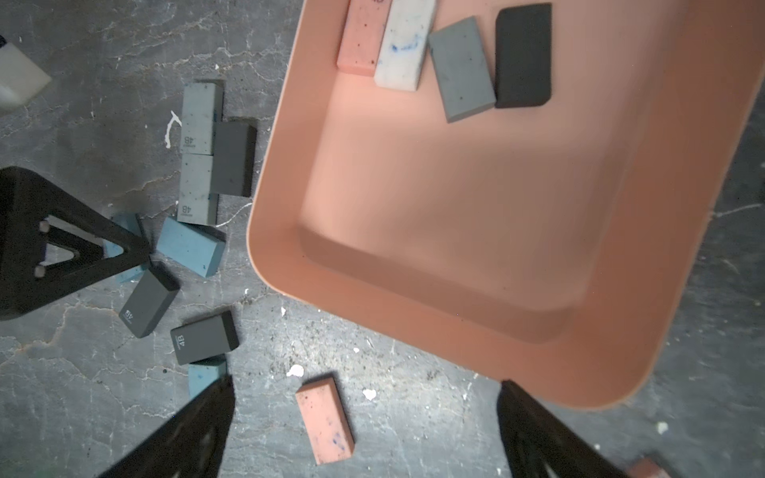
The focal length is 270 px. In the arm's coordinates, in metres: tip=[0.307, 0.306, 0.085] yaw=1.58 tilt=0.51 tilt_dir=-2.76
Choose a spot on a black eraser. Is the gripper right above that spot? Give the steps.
Black eraser: at (147, 304)
Where the gripper would land: (394, 327)
Offset right in the image ≈ -0.177 m
Offset up in the image ≈ 0.006 m
Image right, in the arm's axes = (cos(yaw), sin(yaw)) = (cos(1.58), sin(1.58)) = (-0.009, 1.000)
Image up, in the arm's axes = (-sin(yaw), cos(yaw)) = (-1.000, -0.009)
Move = offset right × image right + offset up × image up = -0.177 × (-0.009, 1.000) + 0.006 × (-1.000, -0.009) = (-0.004, -0.177) m
New position = tip + move = (0.307, 0.306) + (-0.004, -0.177) = (0.303, 0.129) m
Distance to move = √((-0.004)² + (-0.177)²) = 0.177 m
Lined up (within 0.02 m)? 0.177 ≥ 0.02, so no
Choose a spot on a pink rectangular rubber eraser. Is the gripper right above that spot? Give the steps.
Pink rectangular rubber eraser: at (365, 22)
Where the gripper would land: (394, 327)
Offset right in the image ≈ -0.016 m
Offset up in the image ≈ 0.169 m
Image right, in the arm's axes = (cos(yaw), sin(yaw)) = (cos(1.58), sin(1.58)) = (-0.009, 1.000)
Image up, in the arm's axes = (-sin(yaw), cos(yaw)) = (-1.000, -0.009)
Move = offset right × image right + offset up × image up = -0.016 × (-0.009, 1.000) + 0.169 × (-1.000, -0.009) = (-0.169, -0.018) m
New position = tip + move = (0.307, 0.306) + (-0.169, -0.018) = (0.138, 0.288) m
Distance to move = √((-0.169)² + (-0.018)²) = 0.170 m
Lined up (within 0.02 m)? 0.170 ≥ 0.02, so no
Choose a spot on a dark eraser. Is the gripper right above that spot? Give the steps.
Dark eraser: at (203, 339)
Where the gripper would land: (394, 327)
Offset right in the image ≈ -0.131 m
Offset up in the image ≈ -0.015 m
Image right, in the arm's axes = (cos(yaw), sin(yaw)) = (cos(1.58), sin(1.58)) = (-0.009, 1.000)
Image up, in the arm's axes = (-sin(yaw), cos(yaw)) = (-1.000, -0.009)
Move = offset right × image right + offset up × image up = -0.131 × (-0.009, 1.000) + (-0.015) × (-1.000, -0.009) = (0.016, -0.131) m
New position = tip + move = (0.307, 0.306) + (0.016, -0.131) = (0.323, 0.175) m
Distance to move = √(0.016² + (-0.131)²) = 0.132 m
Lined up (within 0.02 m)? 0.132 ≥ 0.02, so no
